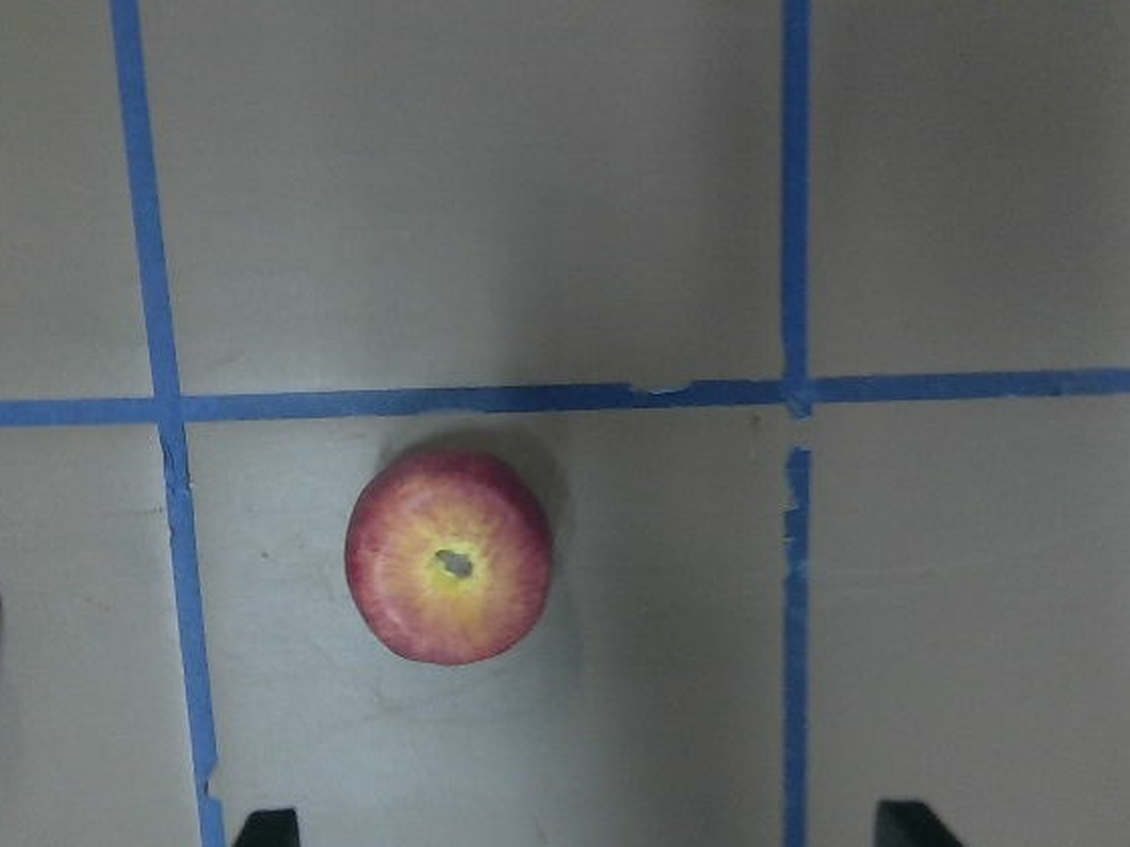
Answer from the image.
Width across the red apple at <447, 534>, please. Don't use digits.
Seven centimetres
